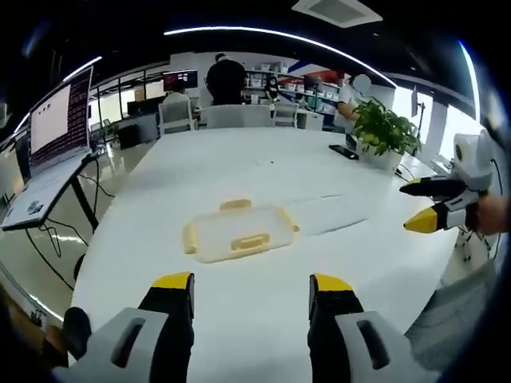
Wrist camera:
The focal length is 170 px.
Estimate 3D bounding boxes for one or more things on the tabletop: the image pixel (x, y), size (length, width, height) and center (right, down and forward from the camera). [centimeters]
1. clear plastic container lid: [239, 230]; [20.0, 11.9, 3.4]; [-2.7, 5.7, 28.8] cm

